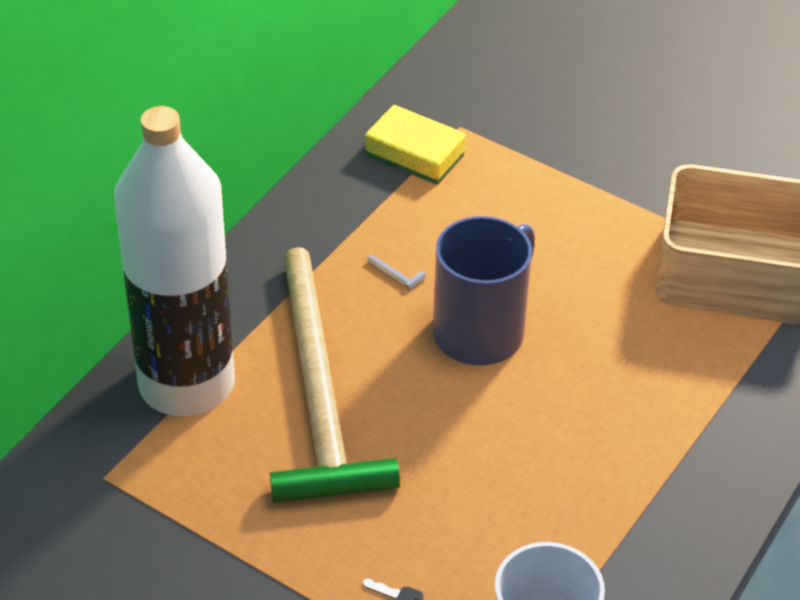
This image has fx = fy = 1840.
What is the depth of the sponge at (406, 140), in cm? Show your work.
True size ≈ 9.4 cm
Opposite edges: (373, 127), (457, 162)
Size in the image = sqrt((457 - 373)^2 + (162 - 127)^2) = 91 px
Distance from the camera = focal length * true size / size in the image = 1840 * 9.4 / 91 = 190.1 cm
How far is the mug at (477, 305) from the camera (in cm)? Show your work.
True size ≈ 13.7 cm
Opposite edges: (471, 364), (488, 216)
Size in the image = sqrt((488 - 471)^2 + (364 - 216)^2) = 149 px
Distance from the camera = focal length * true size / size in the image = 1840 * 13.7 / 149 = 169.2 cm
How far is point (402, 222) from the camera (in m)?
1.834
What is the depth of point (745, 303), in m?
1.738
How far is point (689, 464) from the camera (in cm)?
162.5
